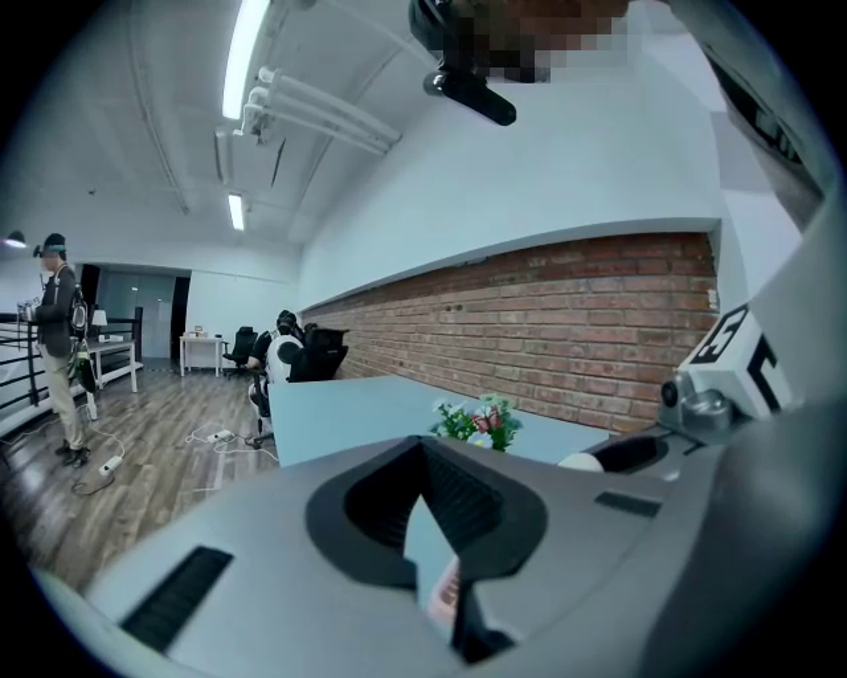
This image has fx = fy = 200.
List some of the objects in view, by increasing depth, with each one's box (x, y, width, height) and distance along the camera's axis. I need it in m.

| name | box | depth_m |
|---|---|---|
| green potted plant | [430, 395, 93, 57] | 0.271 |
| black office chair | [247, 326, 102, 123] | 1.283 |
| black office chair | [222, 326, 36, 53] | 3.450 |

